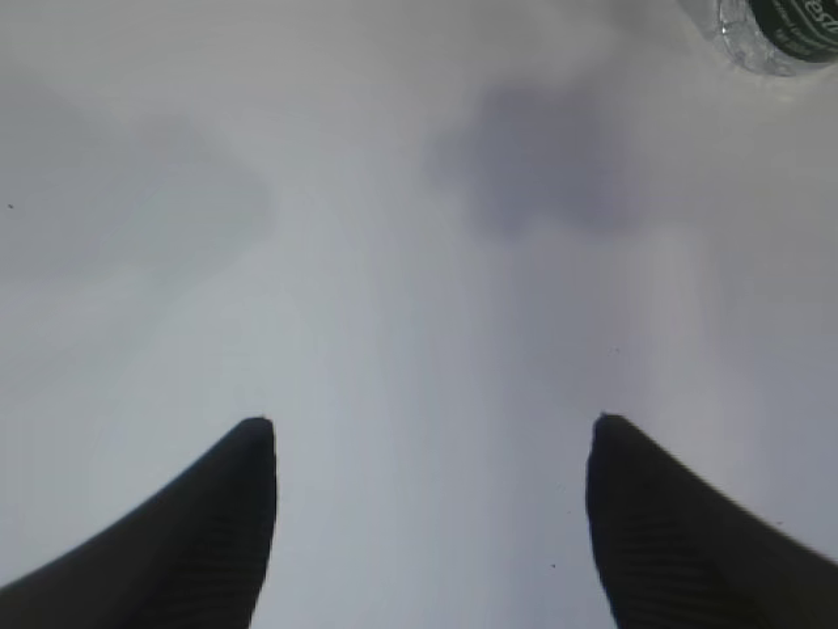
> How far must you still advance to be level with the bottle?
a. 17.4 cm b. 27.2 cm
a.
> quick check: the bottle left or right of the tool tip
a. left b. right
b.
